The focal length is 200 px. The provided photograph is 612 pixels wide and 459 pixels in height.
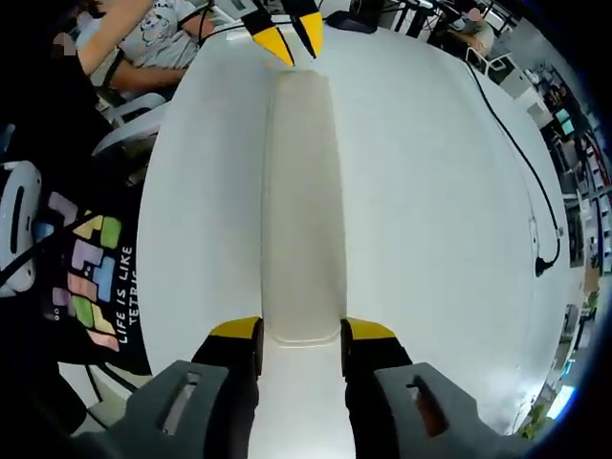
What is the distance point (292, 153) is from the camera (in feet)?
0.448

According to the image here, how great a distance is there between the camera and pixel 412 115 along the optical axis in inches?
7.56

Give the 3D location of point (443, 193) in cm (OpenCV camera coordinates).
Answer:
(14.8, -3.7, 17.4)

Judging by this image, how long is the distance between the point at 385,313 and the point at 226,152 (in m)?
0.203

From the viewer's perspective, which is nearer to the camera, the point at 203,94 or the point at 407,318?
the point at 407,318

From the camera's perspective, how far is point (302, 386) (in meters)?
0.135

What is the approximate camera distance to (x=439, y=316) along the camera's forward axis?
152 mm

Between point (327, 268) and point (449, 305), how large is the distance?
0.146m

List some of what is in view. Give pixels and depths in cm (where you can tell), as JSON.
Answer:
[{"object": "cutlery case", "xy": [303, 206], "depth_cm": 13.1}, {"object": "white tabletop", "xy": [421, 210], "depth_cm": 16.9}, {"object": "dark printed shirt", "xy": [97, 277]}, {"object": "black cable", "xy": [529, 165]}]

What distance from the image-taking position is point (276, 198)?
5.17 inches

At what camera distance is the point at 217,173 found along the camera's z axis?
0.543 feet

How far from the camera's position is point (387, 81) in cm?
20.2

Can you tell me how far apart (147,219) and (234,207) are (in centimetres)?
9.6

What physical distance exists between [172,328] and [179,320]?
0.042 feet

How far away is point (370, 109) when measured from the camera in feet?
0.617

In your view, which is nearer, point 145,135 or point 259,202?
point 259,202

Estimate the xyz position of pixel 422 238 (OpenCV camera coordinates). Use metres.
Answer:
(0.110, 0.009, 0.164)

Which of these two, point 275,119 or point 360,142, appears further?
point 360,142
